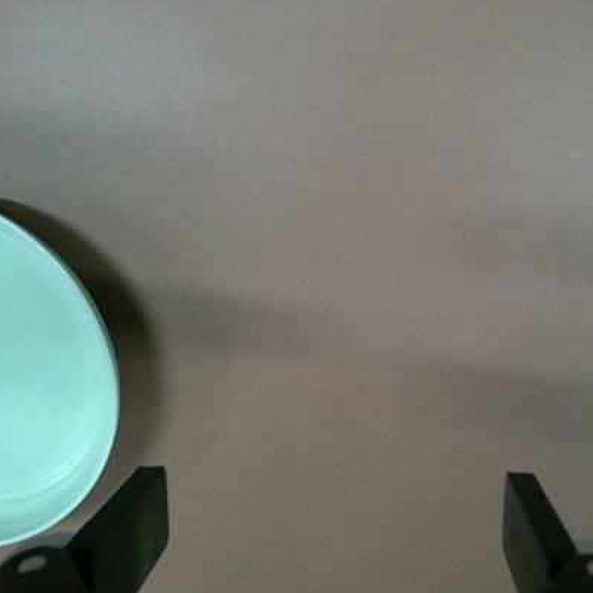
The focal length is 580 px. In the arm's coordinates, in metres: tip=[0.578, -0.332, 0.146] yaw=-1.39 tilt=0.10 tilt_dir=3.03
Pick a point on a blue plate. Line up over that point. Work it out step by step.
Blue plate: at (5, 358)
Where the gripper would land: (362, 345)
Error right in the picture ≈ -0.200 m
Error up in the picture ≈ -0.004 m
Picture right, in the arm's axes = (cos(yaw), sin(yaw)) = (cos(-1.39), sin(-1.39)) = (0.180, -0.984)
Picture up, in the arm's axes = (-sin(yaw), cos(yaw)) = (0.984, 0.180)
Move = error right × picture right + error up × picture up = -0.200 × (0.180, -0.984) + (-0.004) × (0.984, 0.180) = (-0.040, 0.196) m
New position = tip + move = (0.578, -0.332) + (-0.040, 0.196) = (0.538, -0.136) m
Length of the move = √((-0.040)² + 0.196²) = 0.200 m
Lined up to begin with (within 0.02 m)? 0.200 ≥ 0.02, so no
